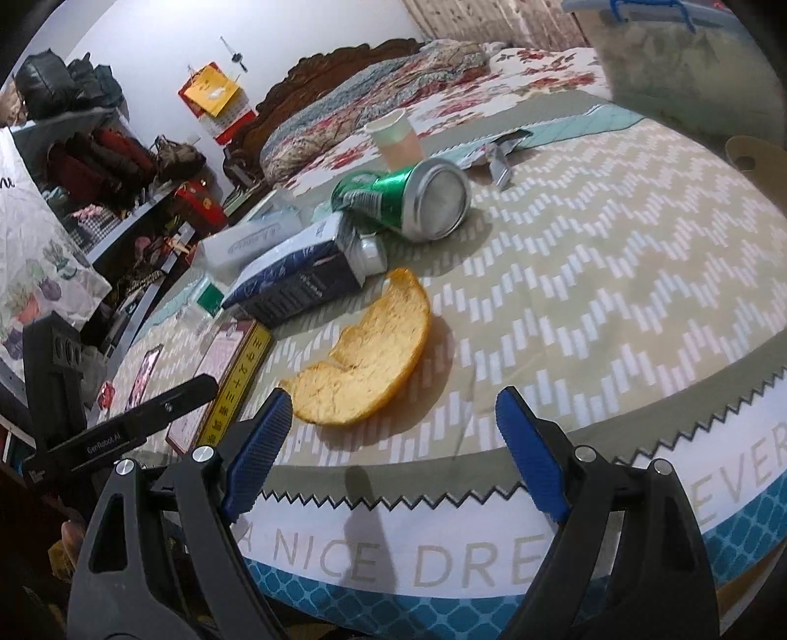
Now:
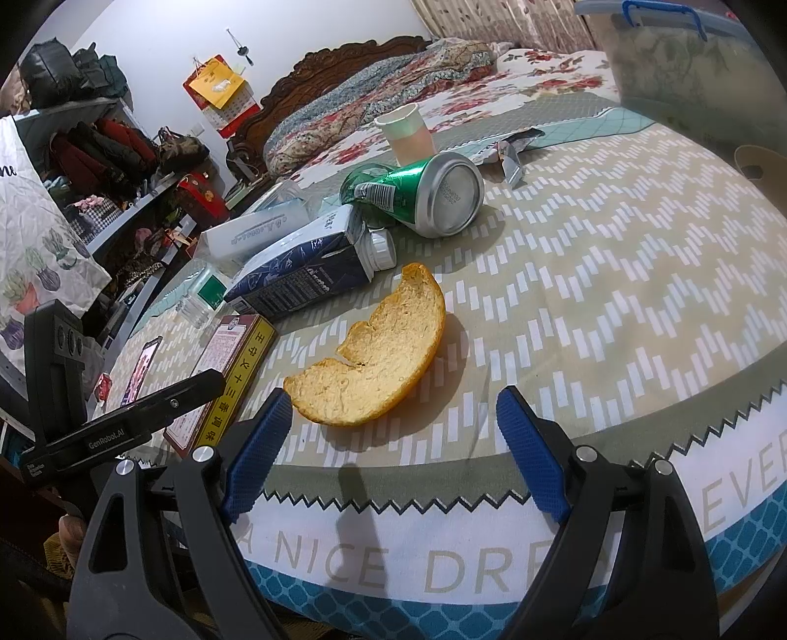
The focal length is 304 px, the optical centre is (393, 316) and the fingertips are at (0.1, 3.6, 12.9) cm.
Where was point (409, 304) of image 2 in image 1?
[397, 308]
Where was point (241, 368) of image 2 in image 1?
[239, 373]
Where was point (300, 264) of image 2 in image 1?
[293, 271]
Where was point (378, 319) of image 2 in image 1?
[368, 323]
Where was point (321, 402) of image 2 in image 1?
[314, 404]
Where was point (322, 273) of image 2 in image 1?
[314, 279]
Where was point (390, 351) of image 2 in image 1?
[380, 353]
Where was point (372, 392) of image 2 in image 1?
[363, 393]
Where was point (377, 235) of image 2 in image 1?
[367, 241]
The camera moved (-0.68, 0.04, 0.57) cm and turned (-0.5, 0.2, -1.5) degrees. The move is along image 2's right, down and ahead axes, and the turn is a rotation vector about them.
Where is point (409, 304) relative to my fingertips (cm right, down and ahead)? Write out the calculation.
In image 1: (397, 308)
Lens distortion: small
With the camera's turn undone = (397, 308) rotated by (0.5, -0.2, 1.5) degrees = (396, 305)
Disparity in x = 396 - 409 = -13 px
Pixels from centre = 396 - 393 = 3 px
Depth = (focal length * move right - pixels from centre * move ahead) / disparity = (304 * (-0.68) - 3 * 0.57) / (-13) = (-206.72 - 1.71) / (-13) = -208.43 / (-13) = 16.0 cm
Right of the camera = (x - centre x) * depth / focal length = (409 - 393) * 16.0 / 304 = 0.8 cm
Down from the camera = (y - centre y) * depth / focal length = (304 - 316) * 16.0 / 304 = -0.6 cm
Offset = (right, down, depth) - fingertips = (0.8, -0.6, 16.0) - (0.1, 3.6, 12.9) = (0.7, -4.2, 3.1) cm
Is that point where the fingertips would close? no
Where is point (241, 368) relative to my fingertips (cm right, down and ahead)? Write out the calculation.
In image 1: (239, 373)
Lens distortion: too large to triangulate
Depth by eye: about 19.6 cm
Right of the camera: about -10.9 cm
Down from the camera: about 3.7 cm
Offset = (right, down, depth) - fingertips = (-10.9, 3.7, 19.6) - (0.1, 3.6, 12.9) = (-11.0, 0.1, 6.7) cm
Is that point where the fingertips would close? no
